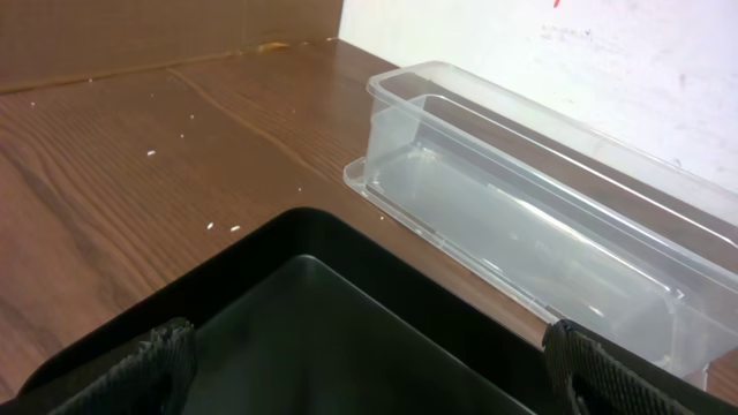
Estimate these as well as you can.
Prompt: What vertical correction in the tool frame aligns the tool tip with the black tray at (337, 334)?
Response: 4.2 inches down

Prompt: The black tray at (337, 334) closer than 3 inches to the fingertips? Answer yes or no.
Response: No

